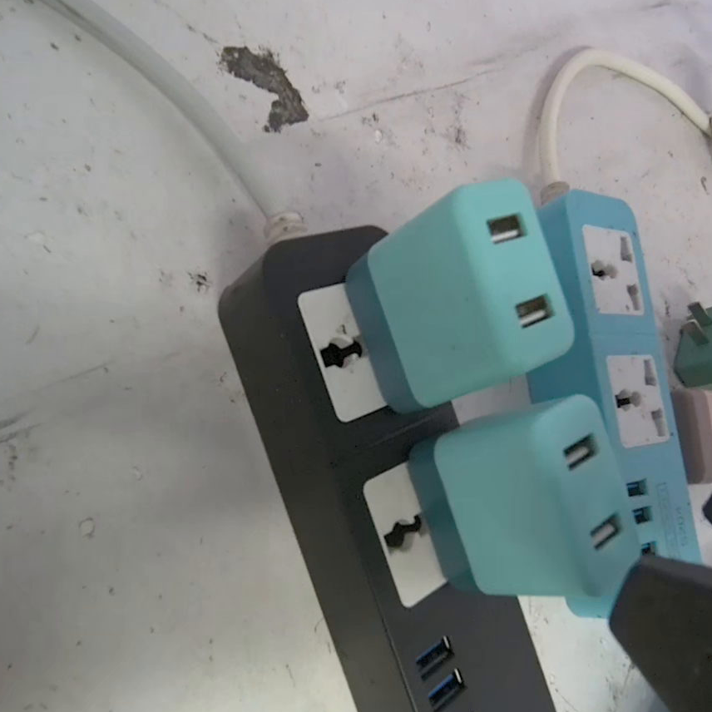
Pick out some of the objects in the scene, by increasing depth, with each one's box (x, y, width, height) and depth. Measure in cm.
- teal usb charger: [345, 180, 229, 233], 12.3 cm
- teal usb charger: [409, 396, 230, 201], 12.7 cm
- blue power strip: [527, 190, 174, 428], 21.9 cm

